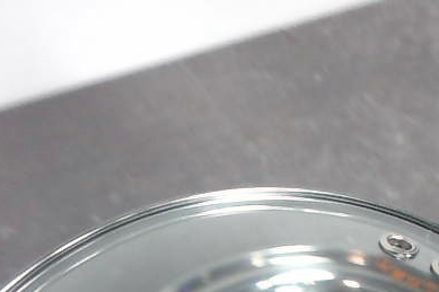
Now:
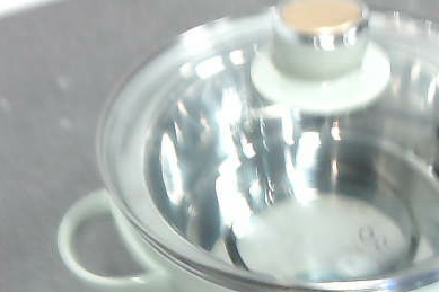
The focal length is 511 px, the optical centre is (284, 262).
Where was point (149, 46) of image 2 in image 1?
[106, 182]
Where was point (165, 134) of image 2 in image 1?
out of view
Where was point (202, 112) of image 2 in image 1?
out of view
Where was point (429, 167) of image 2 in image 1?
out of view
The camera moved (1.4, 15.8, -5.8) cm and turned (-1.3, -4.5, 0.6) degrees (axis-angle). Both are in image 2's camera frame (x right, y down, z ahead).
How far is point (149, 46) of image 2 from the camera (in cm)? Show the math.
In image 1: (106, 182)
Lens distortion: small
Corrected for the turn = (106, 182) rotated by (1.3, 4.5, -0.6) degrees = (148, 174)
Disparity in y = 174 - 46 = 128 px
Pixels from centre = 174 - 262 = -88 px
Depth = (focal length × move down - pixels from centre × move ahead) / disparity = (511 × 15.8 - (-88) × (-5.8)) / 128 = (8073.8 - 510.4) / 128 = 7563.4 / 128 = 59.1 cm
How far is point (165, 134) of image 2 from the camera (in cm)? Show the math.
In image 1: out of view, so can't triangulate
Depth ≈ 31.3 cm
